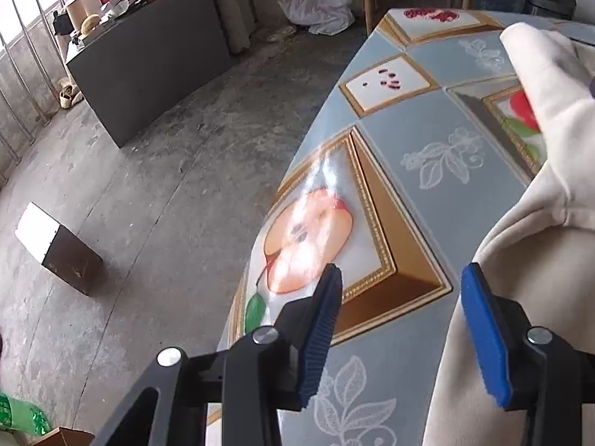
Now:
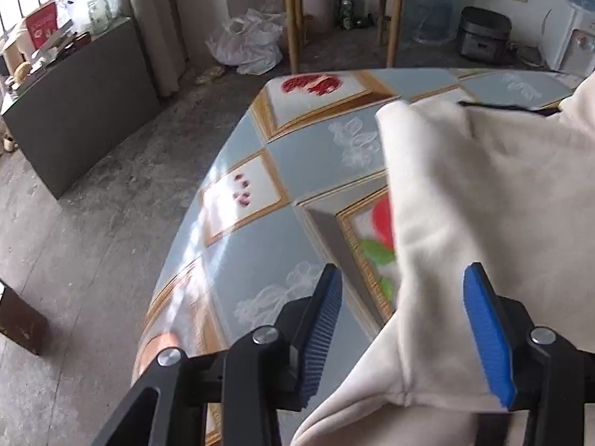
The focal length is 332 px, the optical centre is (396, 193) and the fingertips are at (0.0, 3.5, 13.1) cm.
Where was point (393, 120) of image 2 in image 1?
[518, 34]
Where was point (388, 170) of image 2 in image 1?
[518, 73]
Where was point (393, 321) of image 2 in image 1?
[547, 164]
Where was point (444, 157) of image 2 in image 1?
[565, 62]
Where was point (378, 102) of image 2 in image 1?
[494, 31]
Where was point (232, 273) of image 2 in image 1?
[393, 135]
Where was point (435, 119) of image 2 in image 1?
[551, 38]
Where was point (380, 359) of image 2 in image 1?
[543, 183]
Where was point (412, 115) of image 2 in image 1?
[534, 33]
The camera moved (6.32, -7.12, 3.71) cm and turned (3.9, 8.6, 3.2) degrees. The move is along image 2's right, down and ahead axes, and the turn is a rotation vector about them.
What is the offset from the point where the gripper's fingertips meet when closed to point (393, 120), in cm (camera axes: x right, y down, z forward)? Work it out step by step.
In image 1: (518, 34)
Lens distortion: too large to triangulate
Depth by eye: about 23.9 cm
Right of the camera = (x - centre x) * depth / focal length = (393 - 396) * 23.9 / 332 = -0.2 cm
Down from the camera = (y - centre y) * depth / focal length = (120 - 193) * 23.9 / 332 = -5.3 cm
Offset = (right, down, depth) - fingertips = (-0.2, -5.3, 23.9) - (0.0, 3.5, 13.1) = (-0.2, -8.8, 10.8) cm
Between the fingers? no
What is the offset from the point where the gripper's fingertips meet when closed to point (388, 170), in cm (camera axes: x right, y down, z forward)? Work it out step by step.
In image 1: (518, 73)
Lens distortion: too large to triangulate
Depth by eye: about 22.6 cm
Right of the camera = (x - centre x) * depth / focal length = (388 - 396) * 22.6 / 332 = -0.5 cm
Down from the camera = (y - centre y) * depth / focal length = (170 - 193) * 22.6 / 332 = -1.6 cm
Offset = (right, down, depth) - fingertips = (-0.5, -1.6, 22.6) - (0.0, 3.5, 13.1) = (-0.5, -5.1, 9.5) cm
Between the fingers? no
